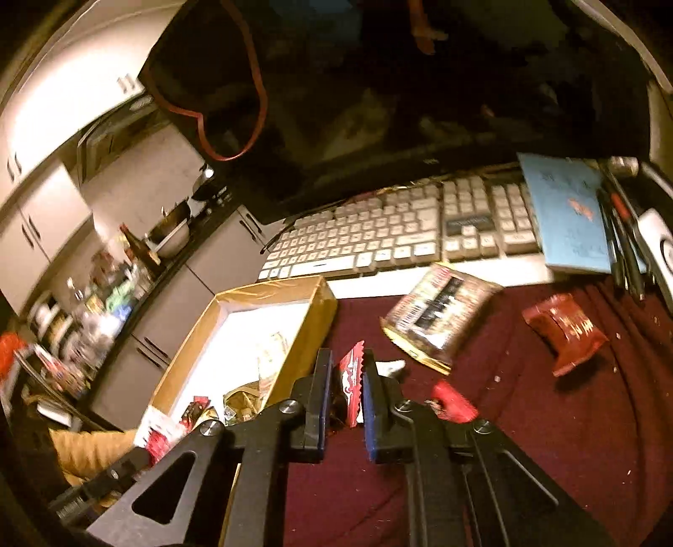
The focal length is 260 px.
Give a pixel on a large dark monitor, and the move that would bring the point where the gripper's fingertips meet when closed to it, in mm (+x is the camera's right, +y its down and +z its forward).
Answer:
[400, 84], offset (65, -271, 95)

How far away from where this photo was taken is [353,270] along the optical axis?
30.9 centimetres

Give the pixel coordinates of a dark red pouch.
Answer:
[567, 328]

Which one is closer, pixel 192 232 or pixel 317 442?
pixel 317 442

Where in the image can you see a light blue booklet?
(567, 210)

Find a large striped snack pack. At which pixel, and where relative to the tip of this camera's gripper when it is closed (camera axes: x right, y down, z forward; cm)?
(437, 316), offset (7.7, -1.4, 7.5)

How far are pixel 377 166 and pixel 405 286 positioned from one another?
0.592ft

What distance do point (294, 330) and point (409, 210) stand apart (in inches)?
8.18

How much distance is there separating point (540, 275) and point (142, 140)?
6.398 ft

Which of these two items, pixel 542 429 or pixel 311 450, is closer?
pixel 311 450

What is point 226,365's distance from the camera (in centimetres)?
32.0

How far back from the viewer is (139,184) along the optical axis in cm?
112.1

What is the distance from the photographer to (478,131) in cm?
24.2

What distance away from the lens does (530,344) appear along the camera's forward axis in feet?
0.526

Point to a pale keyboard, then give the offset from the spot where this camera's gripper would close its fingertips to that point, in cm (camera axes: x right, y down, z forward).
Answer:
(378, 227), offset (4.5, -11.5, 19.3)

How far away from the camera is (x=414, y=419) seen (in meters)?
0.071

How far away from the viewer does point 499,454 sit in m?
0.053

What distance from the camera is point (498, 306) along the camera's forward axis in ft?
0.651

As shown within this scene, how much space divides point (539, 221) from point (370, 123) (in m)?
0.231

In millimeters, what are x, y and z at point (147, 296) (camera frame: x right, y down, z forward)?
(-775, 29, 816)

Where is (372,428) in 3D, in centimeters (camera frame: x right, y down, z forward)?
(0.9, 4.3, 7.2)

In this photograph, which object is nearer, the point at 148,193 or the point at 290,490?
the point at 290,490
